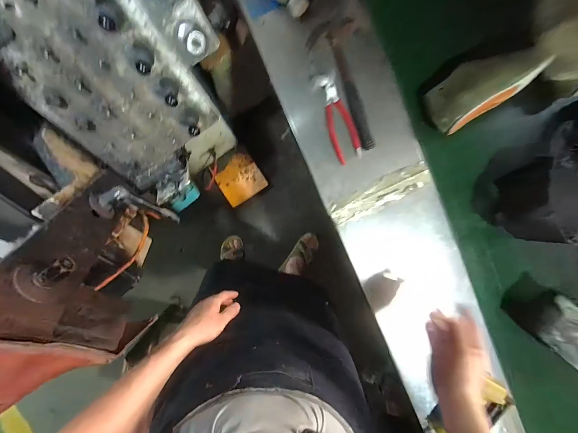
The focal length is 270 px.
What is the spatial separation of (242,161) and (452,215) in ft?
2.713

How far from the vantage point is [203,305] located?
0.495m

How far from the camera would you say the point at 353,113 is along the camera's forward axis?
52.7 centimetres

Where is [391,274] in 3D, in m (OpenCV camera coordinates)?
(0.221, 0.125, 0.577)

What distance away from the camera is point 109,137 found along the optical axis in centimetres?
50.4

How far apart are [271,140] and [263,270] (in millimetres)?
596

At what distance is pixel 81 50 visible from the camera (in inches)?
16.32

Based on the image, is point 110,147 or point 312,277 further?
point 312,277

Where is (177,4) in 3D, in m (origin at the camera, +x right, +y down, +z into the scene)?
(-0.178, -0.338, 0.426)

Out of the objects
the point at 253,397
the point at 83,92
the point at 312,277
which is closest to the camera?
the point at 253,397

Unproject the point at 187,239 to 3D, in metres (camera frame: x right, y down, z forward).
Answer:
(-0.466, 0.104, 1.223)

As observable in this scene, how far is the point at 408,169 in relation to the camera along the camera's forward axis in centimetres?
54.8

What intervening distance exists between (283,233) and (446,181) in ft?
2.722

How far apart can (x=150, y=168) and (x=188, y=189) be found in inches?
3.94

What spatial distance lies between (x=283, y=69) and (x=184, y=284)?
1.058 metres

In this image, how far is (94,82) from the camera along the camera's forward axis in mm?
445

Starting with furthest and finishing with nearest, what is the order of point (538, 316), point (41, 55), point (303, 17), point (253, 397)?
point (538, 316)
point (303, 17)
point (41, 55)
point (253, 397)

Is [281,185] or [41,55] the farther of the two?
[281,185]

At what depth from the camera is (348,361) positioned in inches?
22.18

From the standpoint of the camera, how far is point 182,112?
1.724ft

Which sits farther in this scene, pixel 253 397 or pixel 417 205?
pixel 417 205

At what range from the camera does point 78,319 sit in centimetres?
27.7

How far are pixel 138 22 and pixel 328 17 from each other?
33.3cm
